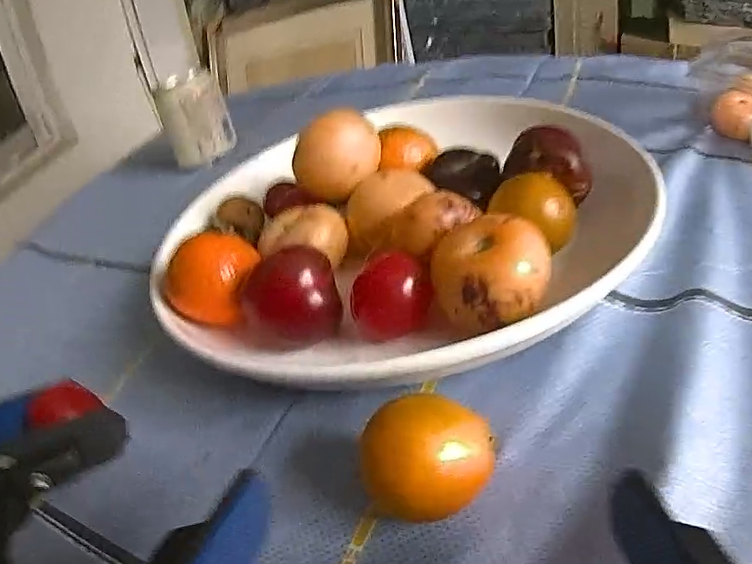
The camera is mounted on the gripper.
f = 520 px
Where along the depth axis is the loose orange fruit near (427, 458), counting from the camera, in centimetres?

~13.4 centimetres

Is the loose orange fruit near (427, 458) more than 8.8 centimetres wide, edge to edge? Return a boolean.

false

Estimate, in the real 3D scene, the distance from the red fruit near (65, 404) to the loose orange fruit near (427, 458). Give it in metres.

~0.125 metres

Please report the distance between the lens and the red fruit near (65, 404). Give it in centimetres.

~14.2 centimetres

